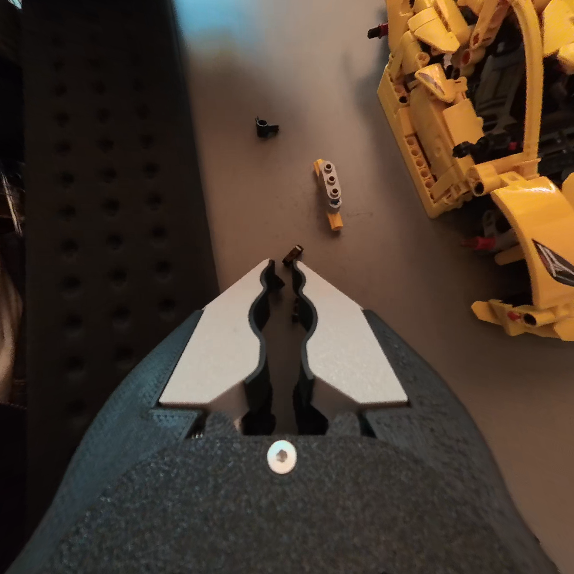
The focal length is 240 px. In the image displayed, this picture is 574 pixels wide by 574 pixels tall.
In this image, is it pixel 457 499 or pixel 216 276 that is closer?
pixel 457 499

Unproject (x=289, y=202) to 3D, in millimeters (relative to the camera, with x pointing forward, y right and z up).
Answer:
(164, 2, 57)

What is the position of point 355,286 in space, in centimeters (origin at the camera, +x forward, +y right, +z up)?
(15.2, 4.2, 0.0)

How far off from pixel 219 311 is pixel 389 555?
77 millimetres

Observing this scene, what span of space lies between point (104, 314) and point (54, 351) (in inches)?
1.16

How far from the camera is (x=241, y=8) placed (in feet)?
0.64

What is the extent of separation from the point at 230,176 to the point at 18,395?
0.21 metres

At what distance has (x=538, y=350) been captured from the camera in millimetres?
139

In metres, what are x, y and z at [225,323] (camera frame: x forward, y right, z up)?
(0.089, -0.022, -0.013)

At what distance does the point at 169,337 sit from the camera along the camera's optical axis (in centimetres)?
8.3

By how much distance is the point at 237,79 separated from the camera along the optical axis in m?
0.18

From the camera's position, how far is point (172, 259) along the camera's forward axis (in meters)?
0.14

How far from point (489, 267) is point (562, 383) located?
2.87 inches

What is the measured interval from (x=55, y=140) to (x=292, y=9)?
0.20 metres

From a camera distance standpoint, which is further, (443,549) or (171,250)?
(171,250)

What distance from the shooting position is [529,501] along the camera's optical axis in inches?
4.95

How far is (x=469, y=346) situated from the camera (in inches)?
5.57

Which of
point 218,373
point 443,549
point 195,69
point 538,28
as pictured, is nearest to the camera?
point 443,549

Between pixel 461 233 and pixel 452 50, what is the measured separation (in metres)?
0.09

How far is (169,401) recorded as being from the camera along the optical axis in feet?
0.21

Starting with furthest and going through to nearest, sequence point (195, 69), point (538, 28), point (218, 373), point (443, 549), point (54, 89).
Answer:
1. point (195, 69)
2. point (54, 89)
3. point (538, 28)
4. point (218, 373)
5. point (443, 549)

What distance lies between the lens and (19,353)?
0.570ft

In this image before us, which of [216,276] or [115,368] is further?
[216,276]
